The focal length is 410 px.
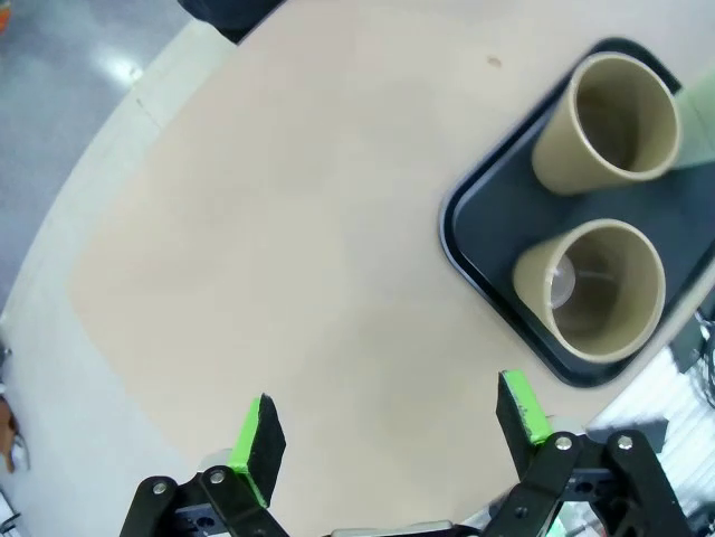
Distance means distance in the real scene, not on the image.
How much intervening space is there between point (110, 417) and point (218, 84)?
1.72 meters

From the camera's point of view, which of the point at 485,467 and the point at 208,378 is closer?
the point at 485,467

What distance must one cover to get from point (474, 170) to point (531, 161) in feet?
0.20

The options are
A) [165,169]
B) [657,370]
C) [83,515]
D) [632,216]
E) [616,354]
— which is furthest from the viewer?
[83,515]

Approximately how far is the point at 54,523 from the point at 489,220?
3117mm

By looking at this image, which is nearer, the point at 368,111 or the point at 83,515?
the point at 368,111

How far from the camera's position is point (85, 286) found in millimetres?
476

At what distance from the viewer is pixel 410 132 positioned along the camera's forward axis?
15.47 inches

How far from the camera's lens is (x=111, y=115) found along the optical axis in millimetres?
1458

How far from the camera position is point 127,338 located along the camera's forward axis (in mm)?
464

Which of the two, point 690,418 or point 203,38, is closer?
point 690,418

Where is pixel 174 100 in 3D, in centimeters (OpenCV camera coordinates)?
(-74.2, -68.4, 139.2)

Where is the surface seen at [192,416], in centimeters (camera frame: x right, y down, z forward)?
(-21.0, 18.2, 45.2)

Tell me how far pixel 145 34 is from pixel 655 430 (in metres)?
2.16

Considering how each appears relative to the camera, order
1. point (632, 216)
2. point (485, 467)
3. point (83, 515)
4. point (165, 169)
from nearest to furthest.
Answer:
point (632, 216) < point (485, 467) < point (165, 169) < point (83, 515)

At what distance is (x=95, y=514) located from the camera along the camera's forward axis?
161.7 centimetres

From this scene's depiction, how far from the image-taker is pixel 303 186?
1.360 feet

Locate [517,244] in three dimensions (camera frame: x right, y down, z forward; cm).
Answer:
(15.6, -2.7, 37.7)

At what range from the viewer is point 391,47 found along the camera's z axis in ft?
1.29

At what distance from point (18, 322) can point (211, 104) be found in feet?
7.07

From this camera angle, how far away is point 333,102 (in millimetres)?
405

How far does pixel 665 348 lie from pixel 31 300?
2.46 m

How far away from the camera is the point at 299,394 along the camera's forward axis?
426mm
